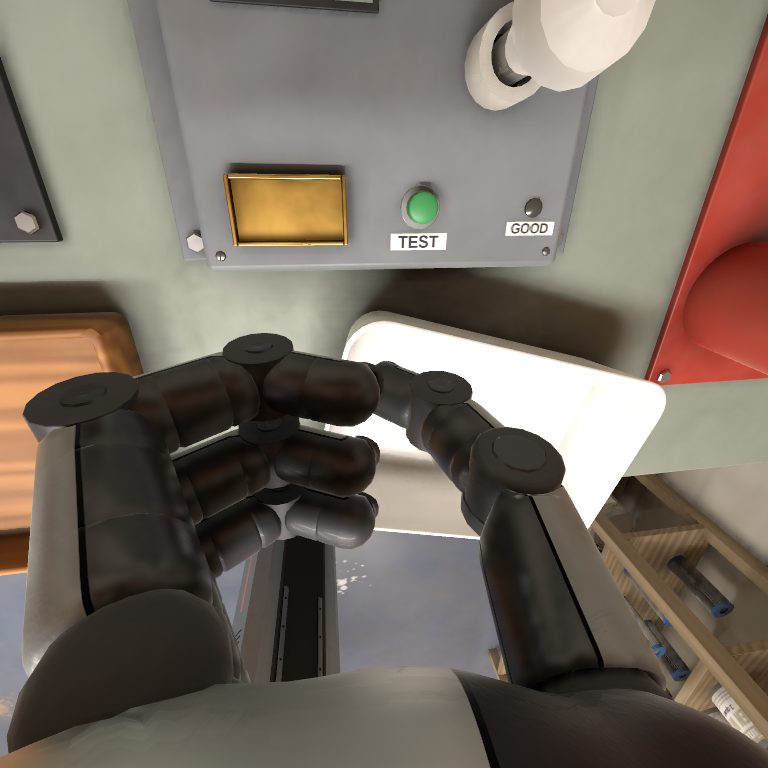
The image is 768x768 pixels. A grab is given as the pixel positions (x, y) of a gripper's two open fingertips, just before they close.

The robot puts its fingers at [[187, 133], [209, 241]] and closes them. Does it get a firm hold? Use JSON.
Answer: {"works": false, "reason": "misses"}

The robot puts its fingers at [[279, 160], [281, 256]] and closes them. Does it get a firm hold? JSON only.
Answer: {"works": true}

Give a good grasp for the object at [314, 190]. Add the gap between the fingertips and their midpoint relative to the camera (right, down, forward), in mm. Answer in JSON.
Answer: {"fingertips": [[285, 156], [294, 260]], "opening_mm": 67, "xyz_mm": [-67, -122, 268]}

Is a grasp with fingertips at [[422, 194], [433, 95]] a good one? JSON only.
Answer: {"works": false, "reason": "finger_hits_object"}

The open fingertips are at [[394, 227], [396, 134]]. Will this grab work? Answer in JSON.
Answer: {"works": false, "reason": "slips"}

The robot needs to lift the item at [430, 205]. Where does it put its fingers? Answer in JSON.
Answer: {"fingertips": [[416, 238], [423, 174]]}

